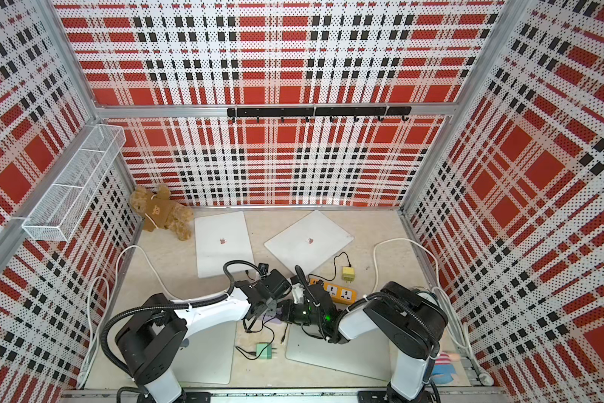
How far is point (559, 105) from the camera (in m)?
0.623
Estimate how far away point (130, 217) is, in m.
1.191
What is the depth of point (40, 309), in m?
0.707
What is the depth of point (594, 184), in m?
0.559
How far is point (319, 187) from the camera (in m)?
1.225
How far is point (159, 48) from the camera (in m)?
0.784
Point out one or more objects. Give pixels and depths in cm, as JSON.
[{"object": "brown teddy bear", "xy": [157, 210], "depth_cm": 111.5}, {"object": "black hook rail", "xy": [306, 112], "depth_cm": 90.0}, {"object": "white wire mesh shelf", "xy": [54, 216], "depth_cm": 69.5}]
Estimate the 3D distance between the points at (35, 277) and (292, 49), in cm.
91.6
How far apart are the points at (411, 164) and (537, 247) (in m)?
0.536
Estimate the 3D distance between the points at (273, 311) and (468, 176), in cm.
76.6
